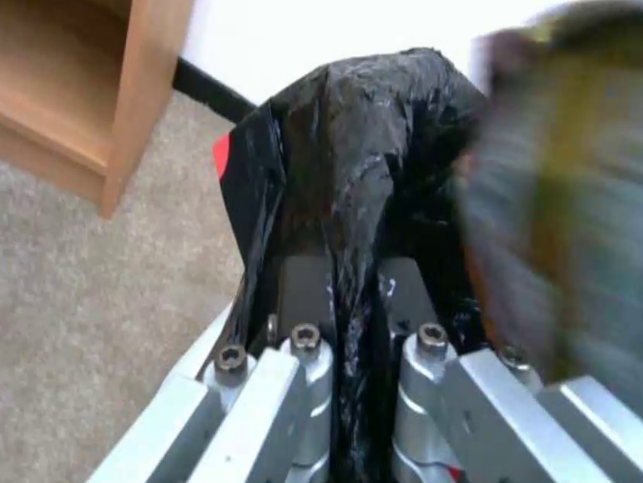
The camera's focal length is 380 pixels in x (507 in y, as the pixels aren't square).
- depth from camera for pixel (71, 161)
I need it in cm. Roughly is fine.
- 48 cm
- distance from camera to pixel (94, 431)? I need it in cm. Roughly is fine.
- 38 cm
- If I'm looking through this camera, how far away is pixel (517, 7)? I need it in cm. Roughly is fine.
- 69 cm
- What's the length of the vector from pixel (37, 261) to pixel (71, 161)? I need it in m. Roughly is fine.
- 0.11 m
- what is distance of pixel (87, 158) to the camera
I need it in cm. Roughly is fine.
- 47 cm
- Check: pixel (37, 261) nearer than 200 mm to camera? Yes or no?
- No
